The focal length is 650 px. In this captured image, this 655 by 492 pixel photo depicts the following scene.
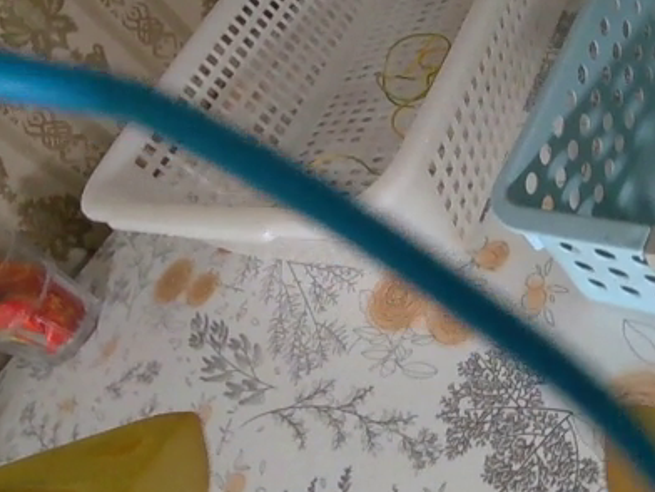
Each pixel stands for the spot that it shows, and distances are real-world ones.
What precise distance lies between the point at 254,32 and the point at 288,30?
31mm

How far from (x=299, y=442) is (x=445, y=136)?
0.175 m

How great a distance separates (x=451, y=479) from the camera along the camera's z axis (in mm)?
284

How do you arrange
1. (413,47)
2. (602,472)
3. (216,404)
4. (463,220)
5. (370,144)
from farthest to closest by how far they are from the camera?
(413,47)
(370,144)
(216,404)
(463,220)
(602,472)

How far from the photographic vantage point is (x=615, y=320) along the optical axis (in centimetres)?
27.5

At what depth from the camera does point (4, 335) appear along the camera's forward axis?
50.4 centimetres

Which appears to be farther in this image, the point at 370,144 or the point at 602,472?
the point at 370,144

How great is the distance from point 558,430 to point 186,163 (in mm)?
310

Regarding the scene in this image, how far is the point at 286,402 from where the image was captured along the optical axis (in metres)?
0.369

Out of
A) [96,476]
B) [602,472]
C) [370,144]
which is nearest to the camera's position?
[96,476]

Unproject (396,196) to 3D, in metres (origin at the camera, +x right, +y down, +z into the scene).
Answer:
(0.027, -0.019, 0.250)

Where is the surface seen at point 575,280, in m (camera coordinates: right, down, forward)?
(0.106, 0.015, 0.273)

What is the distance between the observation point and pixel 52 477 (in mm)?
78

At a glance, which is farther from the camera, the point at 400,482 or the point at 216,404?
the point at 216,404

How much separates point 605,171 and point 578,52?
59mm

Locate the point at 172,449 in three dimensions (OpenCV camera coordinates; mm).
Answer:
(-19, 25, 87)

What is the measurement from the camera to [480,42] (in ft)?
0.905

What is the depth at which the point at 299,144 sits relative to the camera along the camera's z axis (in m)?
0.502

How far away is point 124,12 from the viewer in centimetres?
66.1

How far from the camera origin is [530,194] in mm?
253

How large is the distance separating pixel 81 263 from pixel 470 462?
0.517 m

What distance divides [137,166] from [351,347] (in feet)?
0.628

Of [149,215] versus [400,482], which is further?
[149,215]
